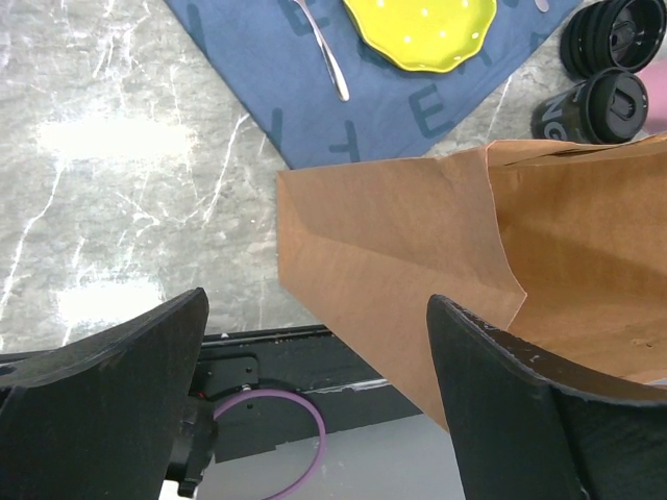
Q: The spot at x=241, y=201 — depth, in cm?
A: 42.2
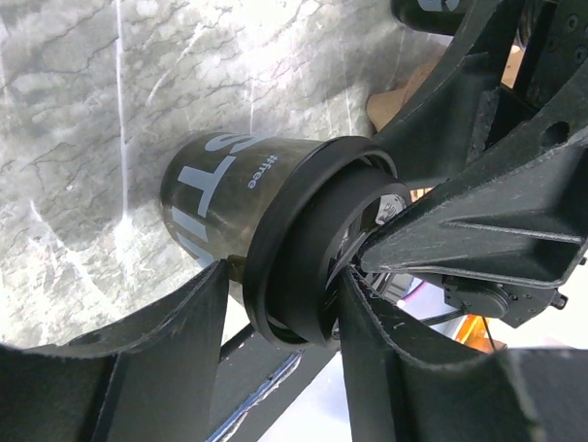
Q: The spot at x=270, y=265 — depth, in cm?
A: 12.6
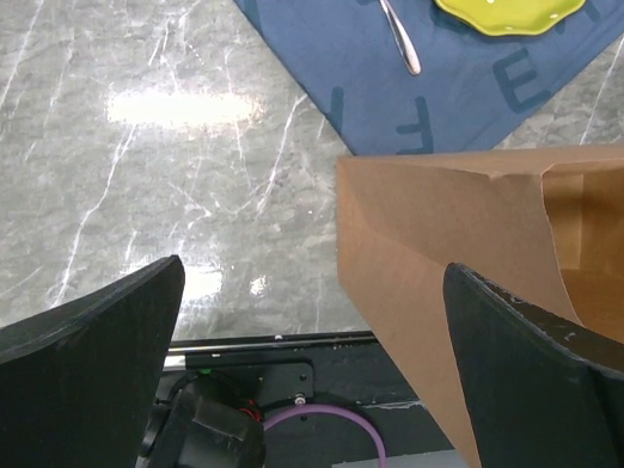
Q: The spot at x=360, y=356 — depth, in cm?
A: 46.3
